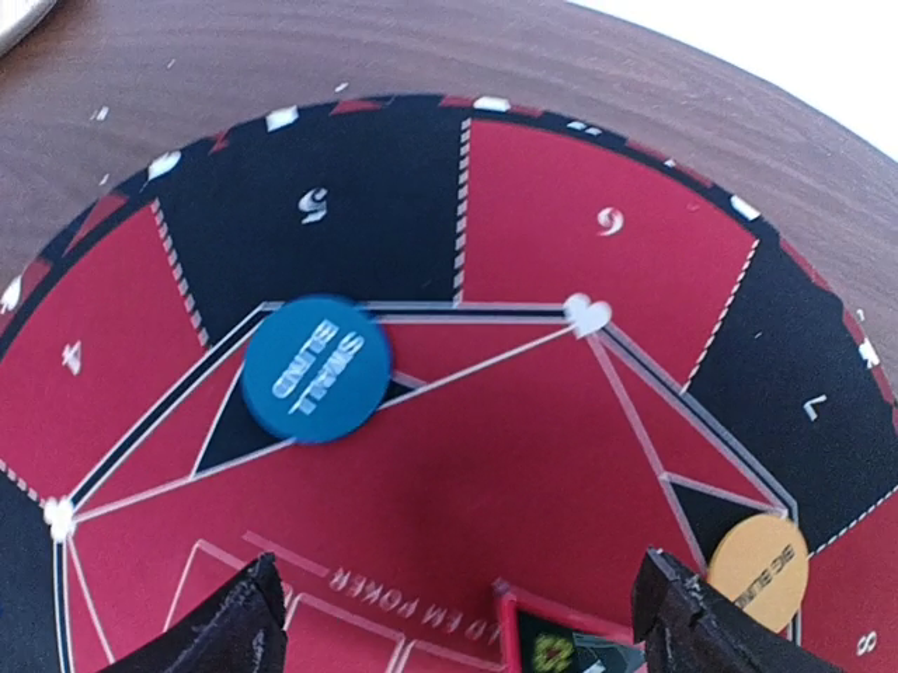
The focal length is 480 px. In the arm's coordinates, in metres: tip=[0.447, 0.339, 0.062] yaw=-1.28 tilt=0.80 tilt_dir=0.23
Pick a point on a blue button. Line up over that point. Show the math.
Blue button: at (319, 361)
Spot straight below the gripper: (454, 568)
Error right in the picture ≈ -0.042 m
Error up in the picture ≈ 0.064 m
Picture right, in the arm's axes = (cos(yaw), sin(yaw)) = (cos(-1.28), sin(-1.28)) = (0.287, -0.958)
Picture up, in the arm's axes = (-sin(yaw), cos(yaw)) = (0.958, 0.287)
Move = error right · picture right + error up · picture up = -0.042 · (0.287, -0.958) + 0.064 · (0.958, 0.287) = (0.049, 0.059) m
Goal = tip + move = (0.447, 0.339) + (0.049, 0.059) = (0.496, 0.398) m
Distance to move = √(0.049² + 0.059²) = 0.077 m
Lined up to begin with (within 0.02 m)? 0.077 ≥ 0.02, so no
